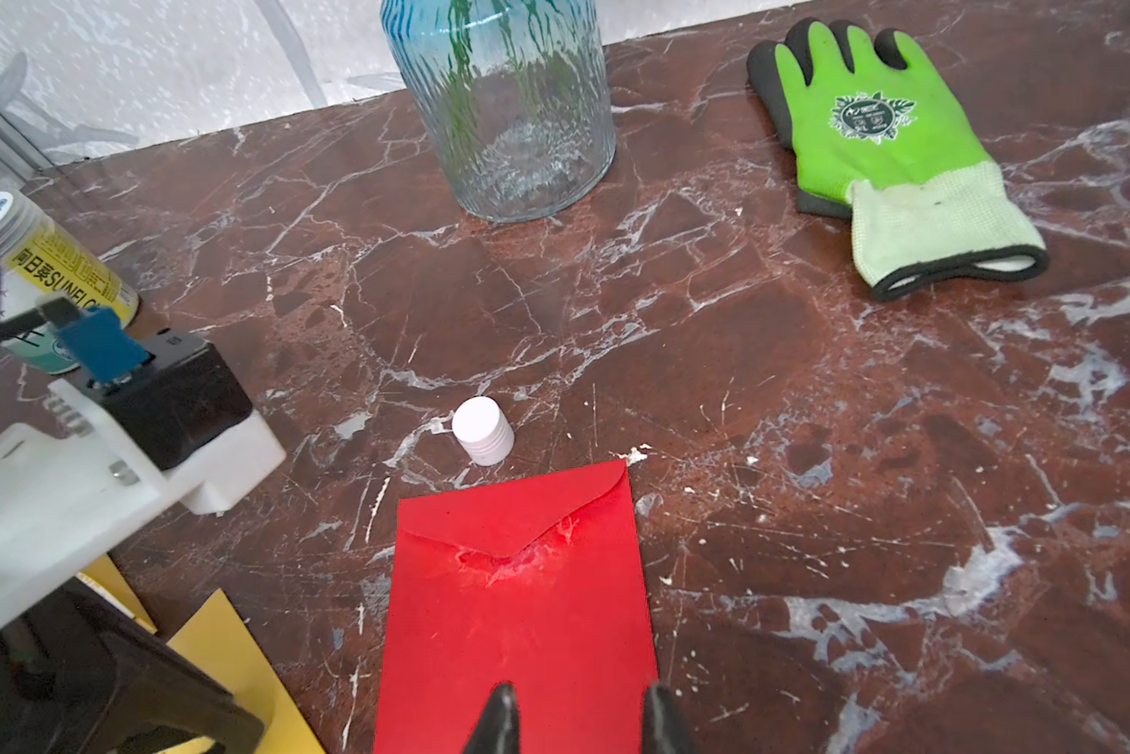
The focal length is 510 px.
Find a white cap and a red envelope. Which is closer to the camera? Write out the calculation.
White cap: at (481, 424), depth ≈ 23.4 cm
Red envelope: at (521, 596), depth ≈ 20.6 cm
Depths: 20.6 < 23.4
Closer: red envelope
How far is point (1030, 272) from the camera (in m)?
0.231
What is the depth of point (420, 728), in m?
0.190
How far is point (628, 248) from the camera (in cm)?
30.7
